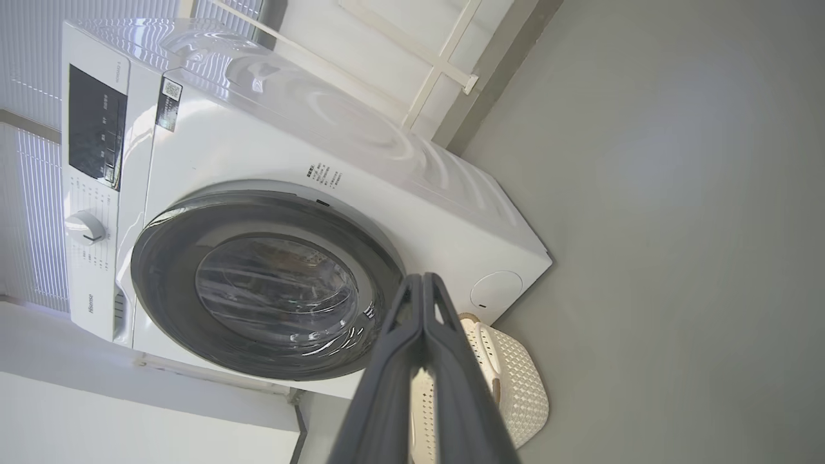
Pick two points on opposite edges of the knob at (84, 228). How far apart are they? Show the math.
True span ≈ 4.6 cm
Endpoints: (77, 213), (92, 244)
Span in the image = sqrt((92 - 77)^2 + (244 - 213)^2) = 34 px
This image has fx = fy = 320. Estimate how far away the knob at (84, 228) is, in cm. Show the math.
Depth = focal length * true span / span in the image = 320 * 4.6 / 34 = 43.3 cm
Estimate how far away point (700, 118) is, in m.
0.45
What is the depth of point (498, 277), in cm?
56.4
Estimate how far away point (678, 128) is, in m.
0.48
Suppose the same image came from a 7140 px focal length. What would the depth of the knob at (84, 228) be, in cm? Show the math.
Depth = focal length * true span / span in the image = 7140 * 4.6 / 34 = 966.0 cm
